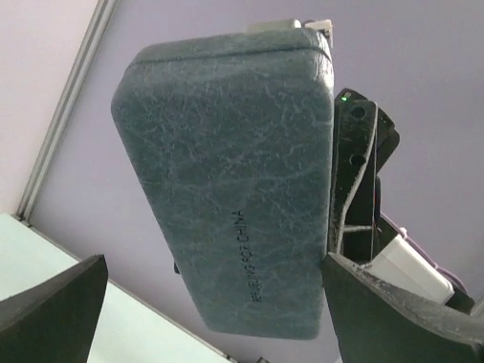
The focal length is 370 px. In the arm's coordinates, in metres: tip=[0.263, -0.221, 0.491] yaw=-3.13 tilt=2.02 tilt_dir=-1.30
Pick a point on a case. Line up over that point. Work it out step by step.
Case: at (228, 187)
Spot straight below the gripper: (211, 252)
Gap right in the image ≈ -0.009 m, ignoring height (the point only appears right of the landing spot because of the viewpoint)
Gap up in the image ≈ -0.011 m, ignoring height (the point only appears above the landing spot because of the viewpoint)
Image right, in the arm's axes = (cos(yaw), sin(yaw)) = (cos(-3.13), sin(-3.13)) = (-1.000, -0.012)
Image up, in the arm's axes = (-sin(yaw), cos(yaw)) = (0.012, -1.000)
Move = gap right × image right + gap up × image up = -0.009 × (-1.000, -0.012) + (-0.011) × (0.012, -1.000) = (0.009, 0.011) m
Goal = tip + move = (0.263, -0.221) + (0.009, 0.011) = (0.272, -0.210) m
Length of the move = √(0.009² + 0.011²) = 0.014 m
Lined up before the move (within 0.02 m)? 0.014 < 0.02, so yes
